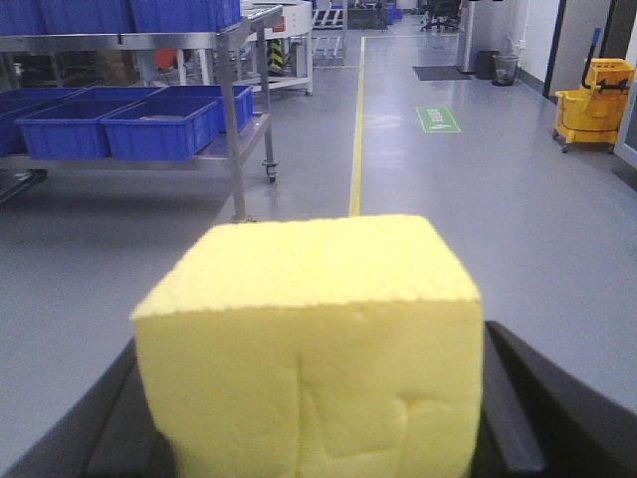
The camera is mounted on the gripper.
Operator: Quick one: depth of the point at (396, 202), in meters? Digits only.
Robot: 2.45
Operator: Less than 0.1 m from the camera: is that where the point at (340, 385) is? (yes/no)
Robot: Yes.
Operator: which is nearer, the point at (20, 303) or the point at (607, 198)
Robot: point at (20, 303)
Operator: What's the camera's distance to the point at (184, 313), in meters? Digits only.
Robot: 0.07
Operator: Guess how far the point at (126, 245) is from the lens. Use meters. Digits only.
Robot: 2.20
